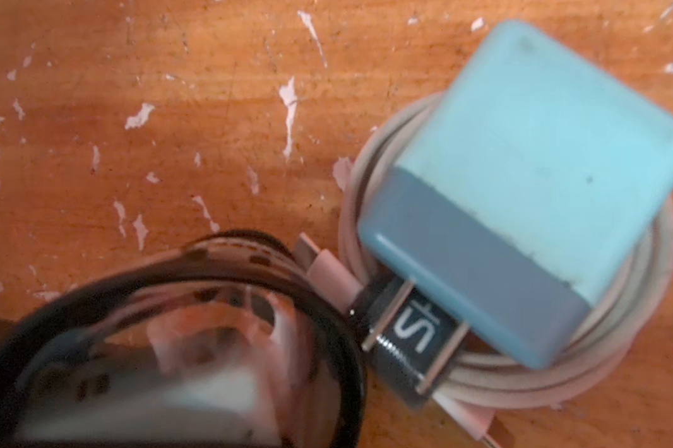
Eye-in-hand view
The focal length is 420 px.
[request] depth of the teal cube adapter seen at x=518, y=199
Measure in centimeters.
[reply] It's 7 centimeters away.
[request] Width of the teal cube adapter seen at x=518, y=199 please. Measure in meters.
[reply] 0.04 meters
